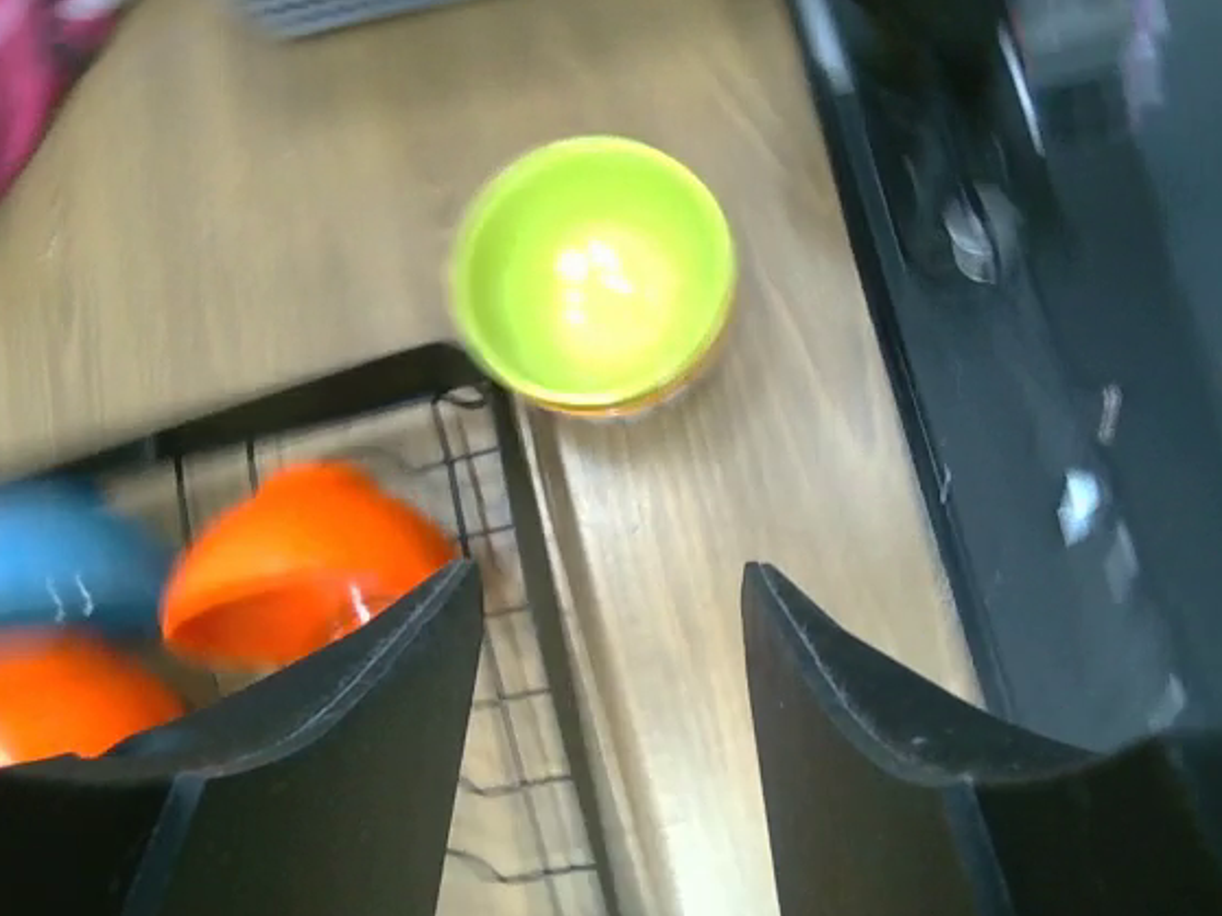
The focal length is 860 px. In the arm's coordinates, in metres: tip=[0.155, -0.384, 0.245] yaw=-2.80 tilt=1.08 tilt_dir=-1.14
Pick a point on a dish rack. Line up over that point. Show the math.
Dish rack: at (525, 910)
Spot straight below the gripper: (725, 617)
Gap right in the image ≈ -0.087 m
Gap up in the image ≈ -0.122 m
Image right, in the arm's axes = (cos(yaw), sin(yaw)) = (cos(-2.80), sin(-2.80)) = (-0.942, -0.335)
Image up, in the arm's axes = (-sin(yaw), cos(yaw)) = (0.335, -0.942)
Move = gap right × image right + gap up × image up = -0.087 × (-0.942, -0.335) + (-0.122) × (0.335, -0.942) = (0.041, 0.144) m
Goal = tip + move = (0.155, -0.384) + (0.041, 0.144) = (0.196, -0.240) m
Distance to move = √(0.041² + 0.144²) = 0.150 m
Lined up already (within 0.02 m)? 0.150 ≥ 0.02, so no
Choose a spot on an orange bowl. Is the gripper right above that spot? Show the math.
Orange bowl: at (313, 556)
Spot straight below the gripper: (725, 617)
Gap right in the image ≈ -0.126 m
Gap up in the image ≈ 0.018 m
Image right, in the arm's axes = (cos(yaw), sin(yaw)) = (cos(-2.80), sin(-2.80)) = (-0.942, -0.335)
Image up, in the arm's axes = (-sin(yaw), cos(yaw)) = (0.335, -0.942)
Move = gap right × image right + gap up × image up = -0.126 × (-0.942, -0.335) + 0.018 × (0.335, -0.942) = (0.125, 0.025) m
Goal = tip + move = (0.155, -0.384) + (0.125, 0.025) = (0.280, -0.359) m
Distance to move = √(0.125² + 0.025²) = 0.127 m
Lined up (within 0.02 m)? 0.127 ≥ 0.02, so no
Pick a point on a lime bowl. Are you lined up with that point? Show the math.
Lime bowl: at (593, 256)
Spot straight below the gripper: (725, 617)
Gap right in the image ≈ -0.050 m
Gap up in the image ≈ 0.152 m
Image right, in the arm's axes = (cos(yaw), sin(yaw)) = (cos(-2.80), sin(-2.80)) = (-0.942, -0.335)
Image up, in the arm's axes = (-sin(yaw), cos(yaw)) = (0.335, -0.942)
Move = gap right × image right + gap up × image up = -0.050 × (-0.942, -0.335) + 0.152 × (0.335, -0.942) = (0.098, -0.126) m
Goal = tip + move = (0.155, -0.384) + (0.098, -0.126) = (0.253, -0.510) m
Distance to move = √(0.098² + (-0.126)²) = 0.160 m
Lined up (within 0.02 m)? 0.160 ≥ 0.02, so no
